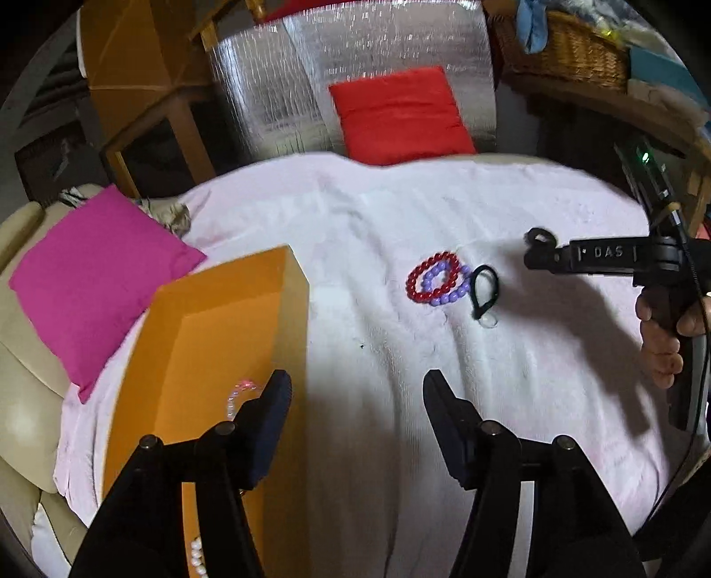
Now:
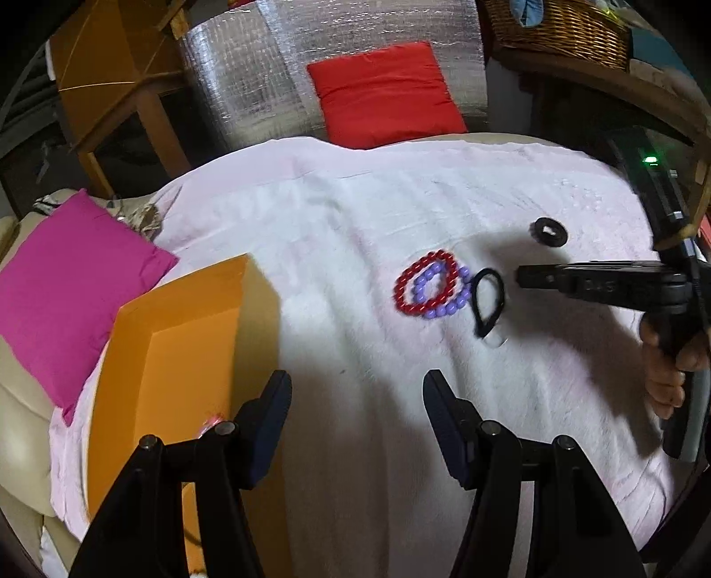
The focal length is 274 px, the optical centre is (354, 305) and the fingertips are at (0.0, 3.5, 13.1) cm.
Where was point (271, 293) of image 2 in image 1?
[304, 281]
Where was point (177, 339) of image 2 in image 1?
[210, 321]
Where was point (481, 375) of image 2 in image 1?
[477, 347]
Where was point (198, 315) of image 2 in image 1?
[232, 300]
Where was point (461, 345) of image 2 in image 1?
[460, 325]
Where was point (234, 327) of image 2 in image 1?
[269, 309]
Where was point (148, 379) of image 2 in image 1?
[176, 357]
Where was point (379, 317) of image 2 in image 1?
[393, 303]
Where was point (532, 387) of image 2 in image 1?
[522, 359]
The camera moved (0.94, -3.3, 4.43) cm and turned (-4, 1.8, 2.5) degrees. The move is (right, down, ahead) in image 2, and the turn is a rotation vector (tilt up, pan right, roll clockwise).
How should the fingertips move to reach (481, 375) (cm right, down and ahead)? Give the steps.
Match in image 1: (477, 347)
Lens distortion: too large to triangulate
Estimated depth ≈ 17.9 cm
Right of the camera ≈ 9.2 cm
Down from the camera ≈ 5.1 cm
From the fingertips = (right, down, depth) - fingertips = (9.2, 5.1, 17.9) - (0.0, 3.5, 13.1) = (9.2, 1.6, 4.8) cm
Between the fingers? no
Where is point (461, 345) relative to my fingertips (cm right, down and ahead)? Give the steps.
Match in image 1: (460, 325)
Lens distortion: small
With the camera's turn undone = (460, 325) rotated by (4, -1.8, -2.5) degrees = (450, 301)
Parallax in y = 301 - 345 = -44 px
Pixels from centre = 301 - 305 = -4 px
Depth = (focal length * move down - pixels from centre * move ahead) / parallax = (274 * (-3.3) - (-4) * 4.43) / (-44) = (-904.2 - (-17.72)) / (-44) = -886.48 / (-44) = 20.1 cm
Right of the camera ≈ 8.3 cm
Down from the camera ≈ 3.1 cm
From the fingertips = (right, down, depth) - fingertips = (8.3, 3.1, 20.1) - (0.0, 3.5, 13.1) = (8.3, -0.4, 7.0) cm
Between the fingers? no
